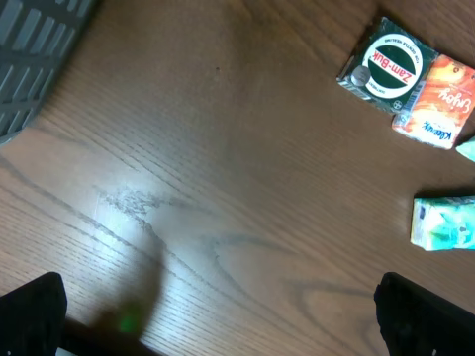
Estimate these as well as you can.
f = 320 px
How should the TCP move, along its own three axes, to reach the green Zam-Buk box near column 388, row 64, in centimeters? In the end effector's own frame, reaching the green Zam-Buk box near column 388, row 64 takes a move of 15.4cm to the right, 3.8cm up and 23.3cm forward.
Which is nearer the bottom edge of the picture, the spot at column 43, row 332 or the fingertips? The spot at column 43, row 332 is closer to the bottom edge than the fingertips.
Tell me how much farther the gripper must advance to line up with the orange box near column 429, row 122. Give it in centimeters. Roughly 21.8cm ahead of the tips.
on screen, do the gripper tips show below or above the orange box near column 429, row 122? In the photo, the gripper tips are below the orange box near column 429, row 122.
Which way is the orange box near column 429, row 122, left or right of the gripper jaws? Right, I think.
